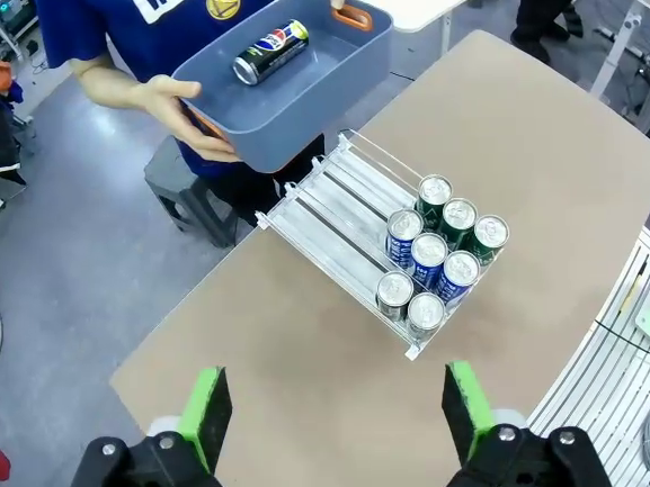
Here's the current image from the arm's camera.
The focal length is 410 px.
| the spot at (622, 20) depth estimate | 81.6 inches |
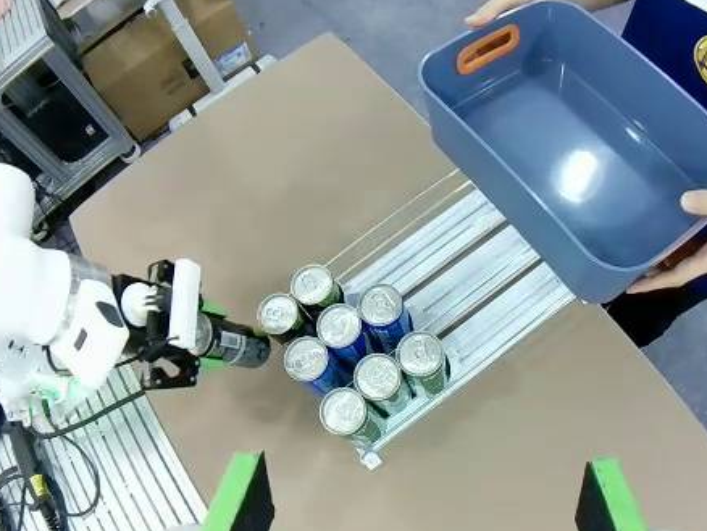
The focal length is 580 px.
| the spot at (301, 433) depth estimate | 29.8 inches |
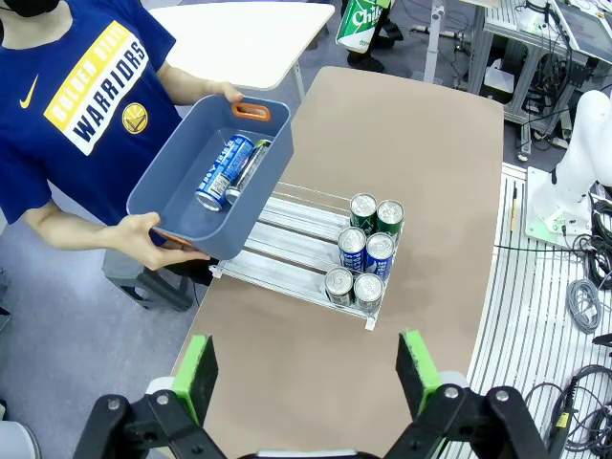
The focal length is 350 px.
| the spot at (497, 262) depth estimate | 32.6 inches |
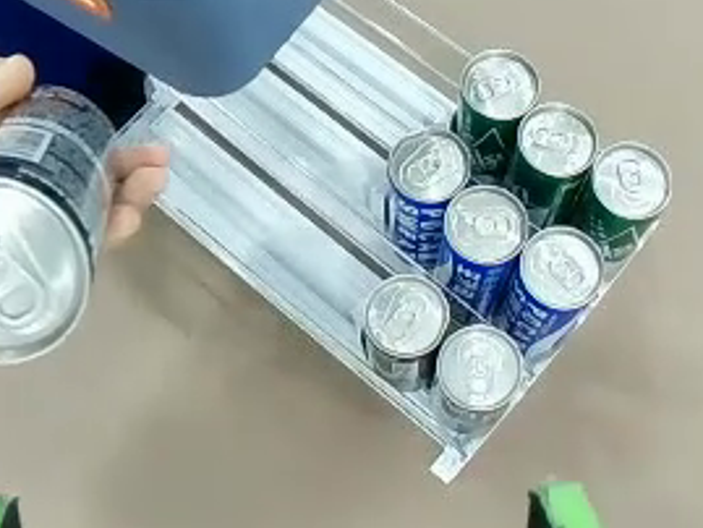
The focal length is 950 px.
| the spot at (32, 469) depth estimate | 26.4 inches |
